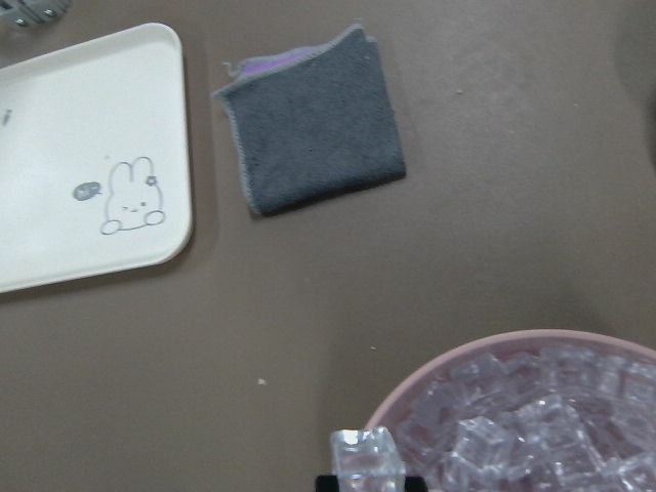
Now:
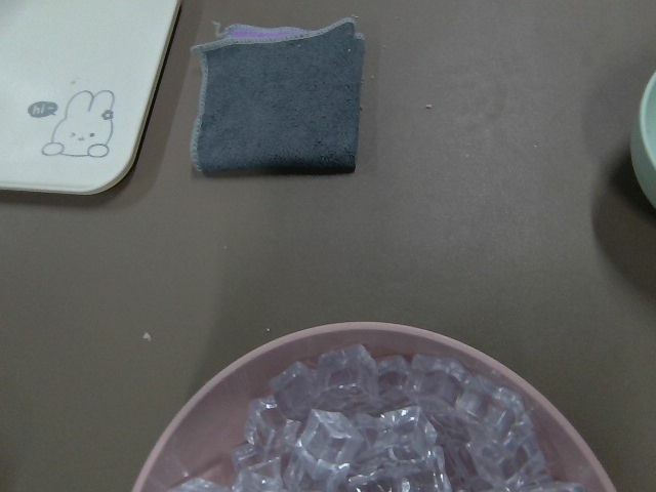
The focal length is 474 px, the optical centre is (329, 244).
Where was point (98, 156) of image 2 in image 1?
[157, 223]
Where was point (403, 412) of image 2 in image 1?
[541, 402]
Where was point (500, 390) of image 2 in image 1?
[636, 364]
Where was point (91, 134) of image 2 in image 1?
[142, 204]
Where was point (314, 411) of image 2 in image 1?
[459, 421]
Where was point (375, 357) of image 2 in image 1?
[500, 357]
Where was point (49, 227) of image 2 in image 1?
[133, 303]
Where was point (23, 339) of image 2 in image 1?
[145, 413]
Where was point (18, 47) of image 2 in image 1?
[41, 137]
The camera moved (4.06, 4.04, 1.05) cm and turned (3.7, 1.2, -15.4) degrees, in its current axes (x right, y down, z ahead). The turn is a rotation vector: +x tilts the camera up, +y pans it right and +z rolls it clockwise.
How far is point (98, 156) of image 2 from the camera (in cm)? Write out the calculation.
Match in image 1: (157, 223)
Lens distortion: small
Corrected for the turn = (157, 223) rotated by (-3.7, -1.2, 15.4) degrees = (154, 207)
Shift in x = 154 - 98 = 56 px
Pixels from centre = 154 - 329 = -175 px
Depth = (focal length * move right - pixels from centre * move ahead) / shift = (474 * 4.06 - (-175) * 1.05) / 56 = (1924.44 - (-183.75)) / 56 = 2108.19 / 56 = 37.6 cm
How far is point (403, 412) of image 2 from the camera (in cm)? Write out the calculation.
Match in image 1: (541, 402)
Lens distortion: small
Corrected for the turn = (541, 402) rotated by (-3.7, -1.2, 15.4) degrees = (481, 486)
Shift in x = 481 - 403 = 78 px
Pixels from centre = 481 - 329 = 152 px
Depth = (focal length * move right - pixels from centre * move ahead) / shift = (474 * 4.06 - 152 * 1.05) / 78 = (1924.44 - 159.6) / 78 = 1764.84 / 78 = 22.6 cm
